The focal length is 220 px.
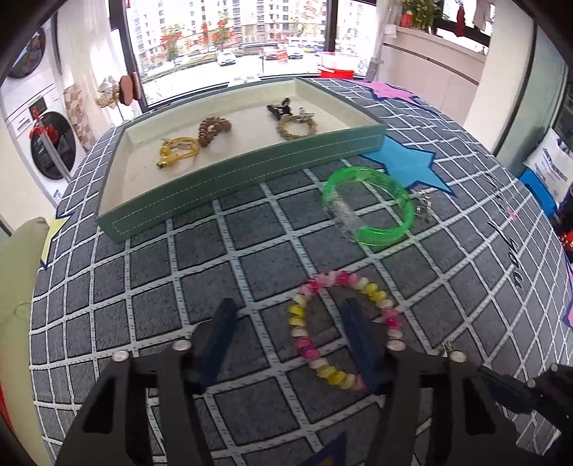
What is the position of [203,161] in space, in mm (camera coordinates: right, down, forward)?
(-85, -84, 200)

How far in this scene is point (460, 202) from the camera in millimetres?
179

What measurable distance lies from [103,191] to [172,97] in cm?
196.8

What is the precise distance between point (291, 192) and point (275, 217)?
0.098ft

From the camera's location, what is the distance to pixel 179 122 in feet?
0.843

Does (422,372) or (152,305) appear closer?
(422,372)

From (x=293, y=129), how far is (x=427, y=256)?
195 mm

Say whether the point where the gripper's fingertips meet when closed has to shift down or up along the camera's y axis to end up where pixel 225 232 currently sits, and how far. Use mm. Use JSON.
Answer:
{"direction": "up", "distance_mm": 44}

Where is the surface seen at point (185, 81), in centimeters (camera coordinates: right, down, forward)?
(-89.2, -141.8, 136.6)

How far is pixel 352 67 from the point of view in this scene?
135.1 centimetres

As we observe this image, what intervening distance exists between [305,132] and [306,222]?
13.1 centimetres

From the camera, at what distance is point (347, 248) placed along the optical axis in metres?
0.148

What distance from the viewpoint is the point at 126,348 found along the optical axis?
4.10 inches

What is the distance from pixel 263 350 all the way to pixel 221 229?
8.9 centimetres

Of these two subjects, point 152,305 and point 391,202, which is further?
point 391,202

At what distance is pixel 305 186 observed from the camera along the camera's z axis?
0.181 meters

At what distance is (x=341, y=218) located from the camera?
0.488 ft

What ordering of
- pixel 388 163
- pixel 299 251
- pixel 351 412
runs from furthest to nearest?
pixel 388 163, pixel 299 251, pixel 351 412

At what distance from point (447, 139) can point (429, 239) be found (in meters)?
0.245

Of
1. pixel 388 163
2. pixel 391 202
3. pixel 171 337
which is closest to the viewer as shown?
pixel 171 337

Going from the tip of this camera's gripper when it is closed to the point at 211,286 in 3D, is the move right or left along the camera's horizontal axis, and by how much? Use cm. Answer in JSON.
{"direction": "left", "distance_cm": 4.8}

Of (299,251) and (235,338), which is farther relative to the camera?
(299,251)

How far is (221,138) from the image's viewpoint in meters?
0.225

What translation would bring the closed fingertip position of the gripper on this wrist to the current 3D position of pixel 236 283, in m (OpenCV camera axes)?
(-0.032, -0.011, 0.003)

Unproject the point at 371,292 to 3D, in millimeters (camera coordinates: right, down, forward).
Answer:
(50, 28, 124)

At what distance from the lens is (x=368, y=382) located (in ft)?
0.219

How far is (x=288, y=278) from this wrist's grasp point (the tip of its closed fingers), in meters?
0.015
